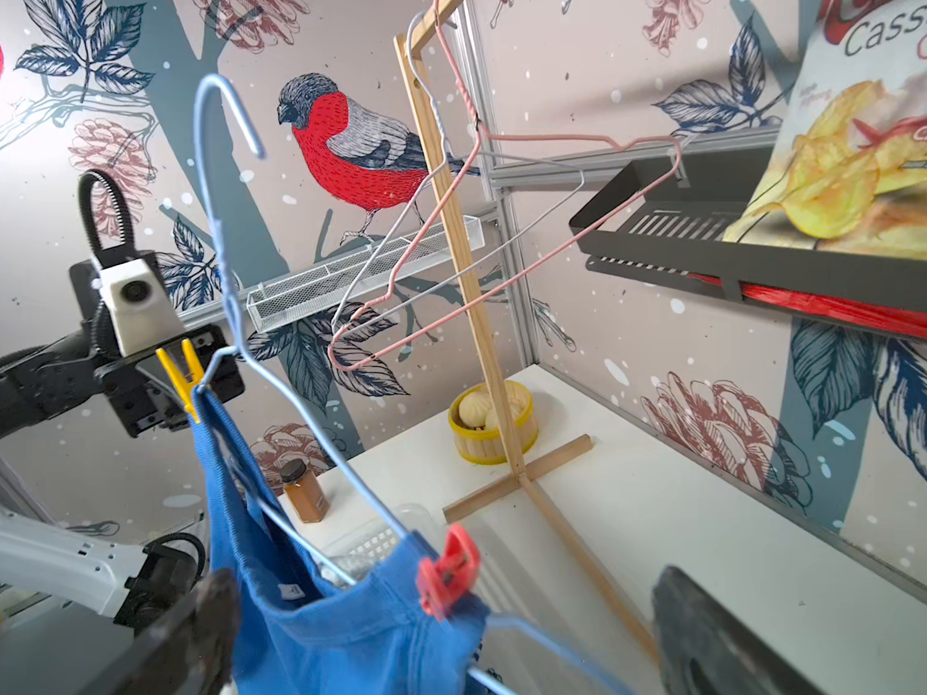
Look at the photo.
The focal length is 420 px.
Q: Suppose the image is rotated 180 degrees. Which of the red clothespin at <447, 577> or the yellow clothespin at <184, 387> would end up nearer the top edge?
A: the red clothespin
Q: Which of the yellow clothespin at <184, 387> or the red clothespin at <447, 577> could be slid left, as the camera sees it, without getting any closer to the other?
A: the yellow clothespin
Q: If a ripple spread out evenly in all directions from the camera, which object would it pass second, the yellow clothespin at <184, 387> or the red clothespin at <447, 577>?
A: the yellow clothespin
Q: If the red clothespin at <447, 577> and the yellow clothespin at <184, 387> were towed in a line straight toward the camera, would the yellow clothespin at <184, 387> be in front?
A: no
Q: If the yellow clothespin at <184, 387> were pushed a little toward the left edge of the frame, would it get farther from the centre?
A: yes
